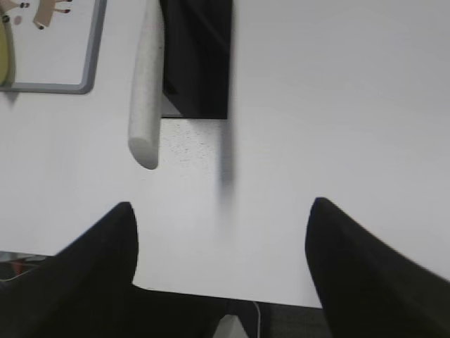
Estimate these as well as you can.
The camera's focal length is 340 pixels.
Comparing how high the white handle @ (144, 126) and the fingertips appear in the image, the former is higher.
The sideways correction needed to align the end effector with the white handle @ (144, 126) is 5.1 centimeters to the left.
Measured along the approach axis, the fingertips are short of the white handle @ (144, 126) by 12.2 centimeters.
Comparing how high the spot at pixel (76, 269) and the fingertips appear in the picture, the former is lower.
